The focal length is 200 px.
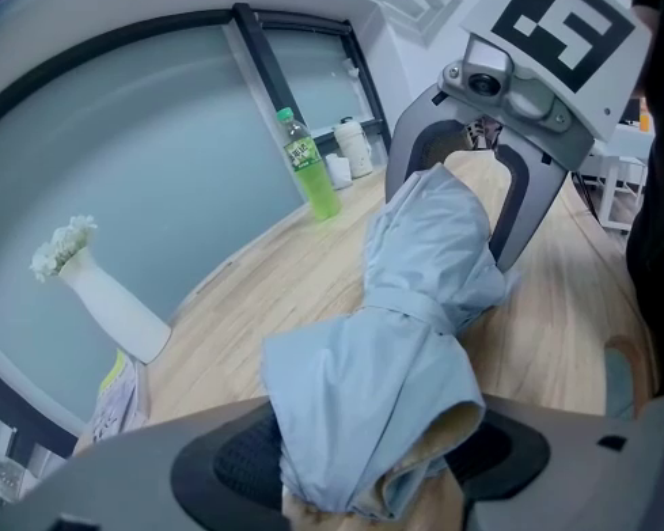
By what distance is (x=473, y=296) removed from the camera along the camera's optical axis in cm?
10.9

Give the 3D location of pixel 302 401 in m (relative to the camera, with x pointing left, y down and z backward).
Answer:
(0.014, 0.056, -0.075)

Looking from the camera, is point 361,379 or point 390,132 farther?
point 390,132

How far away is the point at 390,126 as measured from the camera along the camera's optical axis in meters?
1.47

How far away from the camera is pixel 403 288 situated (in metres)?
0.12

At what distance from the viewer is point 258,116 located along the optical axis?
897mm

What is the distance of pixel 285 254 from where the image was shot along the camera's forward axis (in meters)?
0.40

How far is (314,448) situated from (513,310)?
0.17 meters

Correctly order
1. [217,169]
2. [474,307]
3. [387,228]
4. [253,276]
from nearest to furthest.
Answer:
[474,307]
[387,228]
[253,276]
[217,169]

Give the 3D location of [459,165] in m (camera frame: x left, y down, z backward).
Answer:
(-0.316, -0.266, -0.439)

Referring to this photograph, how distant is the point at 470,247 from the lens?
0.12 metres

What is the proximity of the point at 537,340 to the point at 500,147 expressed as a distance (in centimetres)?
13.4

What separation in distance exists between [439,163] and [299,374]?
0.541ft

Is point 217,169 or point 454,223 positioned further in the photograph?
point 217,169

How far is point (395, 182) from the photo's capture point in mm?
145

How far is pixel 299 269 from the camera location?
324 mm

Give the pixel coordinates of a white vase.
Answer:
(107,303)

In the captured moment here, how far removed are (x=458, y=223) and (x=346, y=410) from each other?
4.81 inches
